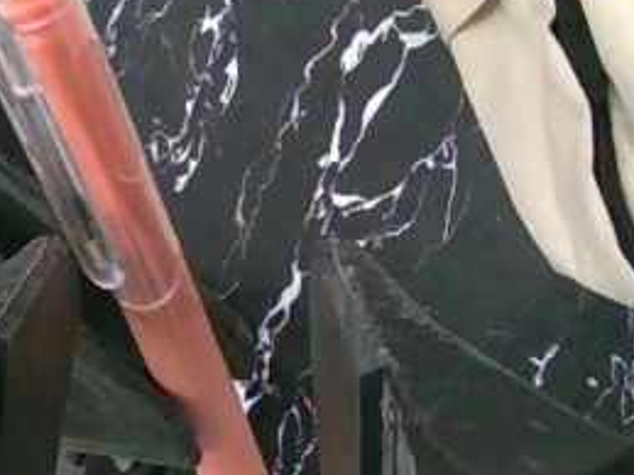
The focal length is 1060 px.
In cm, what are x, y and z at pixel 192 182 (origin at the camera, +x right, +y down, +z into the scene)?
(-6.4, -2.9, 53.8)

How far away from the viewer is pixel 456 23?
1.189 ft

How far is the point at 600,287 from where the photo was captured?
28.5 cm

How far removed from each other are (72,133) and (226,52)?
0.40 m

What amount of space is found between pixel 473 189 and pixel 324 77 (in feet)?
0.34

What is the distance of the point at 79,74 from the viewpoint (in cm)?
12.8

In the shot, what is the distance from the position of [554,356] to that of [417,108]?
0.374 feet

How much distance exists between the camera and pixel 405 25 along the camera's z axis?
437mm

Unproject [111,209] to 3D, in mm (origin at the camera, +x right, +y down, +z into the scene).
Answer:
(-28, -4, 142)

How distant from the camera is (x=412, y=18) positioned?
1.426 feet

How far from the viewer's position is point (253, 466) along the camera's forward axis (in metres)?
0.18

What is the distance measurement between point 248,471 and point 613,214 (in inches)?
5.25

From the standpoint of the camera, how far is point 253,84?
1.669 feet

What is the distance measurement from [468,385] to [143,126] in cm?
50.3

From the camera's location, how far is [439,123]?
41.9 cm

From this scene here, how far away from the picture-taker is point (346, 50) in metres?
0.46

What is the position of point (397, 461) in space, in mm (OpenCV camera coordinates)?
(6, 16, 77)
